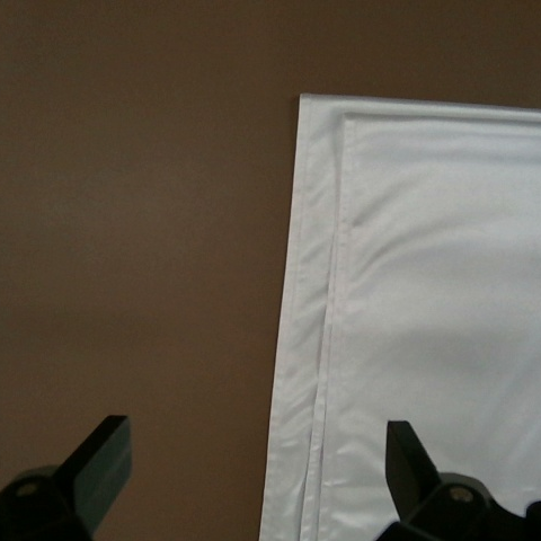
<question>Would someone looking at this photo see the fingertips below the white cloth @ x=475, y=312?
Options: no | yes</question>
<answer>yes</answer>
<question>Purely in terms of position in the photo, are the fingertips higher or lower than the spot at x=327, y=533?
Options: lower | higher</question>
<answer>higher</answer>
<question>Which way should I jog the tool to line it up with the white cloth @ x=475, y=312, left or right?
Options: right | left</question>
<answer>right</answer>
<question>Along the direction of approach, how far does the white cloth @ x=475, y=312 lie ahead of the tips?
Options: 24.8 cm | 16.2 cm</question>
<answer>24.8 cm</answer>
